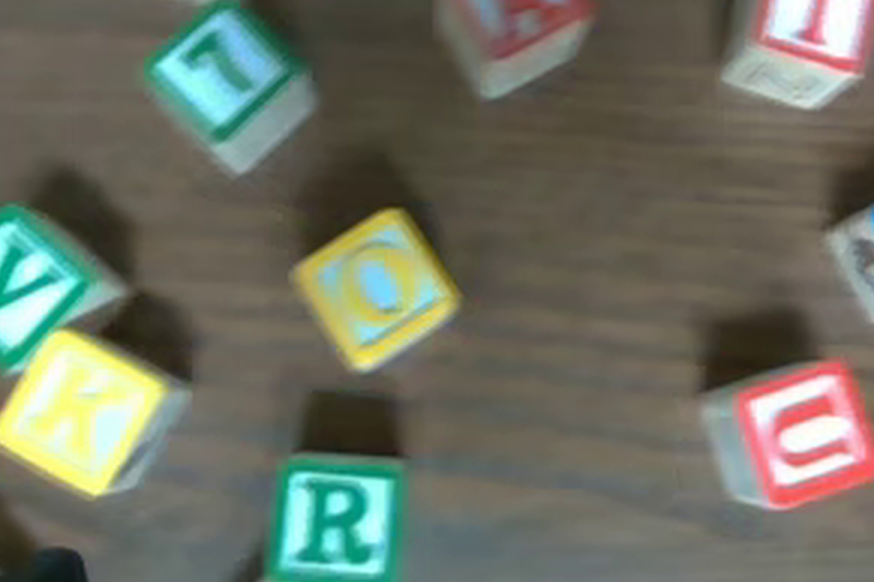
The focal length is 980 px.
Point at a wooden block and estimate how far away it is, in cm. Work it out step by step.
Position in the image: (376, 289)
Endpoints: (323, 325), (431, 254)
Apparent size = √((431 - 323)² + (325 - 254)²) = 129 px
Physical size ≈ 3.1 cm
Depth = focal length · physical size / apparent size = 980 · 3.1 / 129 = 23.6 cm
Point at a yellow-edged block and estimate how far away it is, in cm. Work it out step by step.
Position in the image: (91, 409)
Endpoints: (52, 478), (122, 356)
Apparent size = √((122 - 52)² + (478 - 356)²) = 141 px
Physical size ≈ 3.2 cm
Depth = focal length · physical size / apparent size = 980 · 3.2 / 141 = 22.2 cm
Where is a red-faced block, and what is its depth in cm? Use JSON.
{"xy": [812, 1], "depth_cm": 25.9}
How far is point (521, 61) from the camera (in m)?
0.260
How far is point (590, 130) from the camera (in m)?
0.280
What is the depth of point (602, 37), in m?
0.285
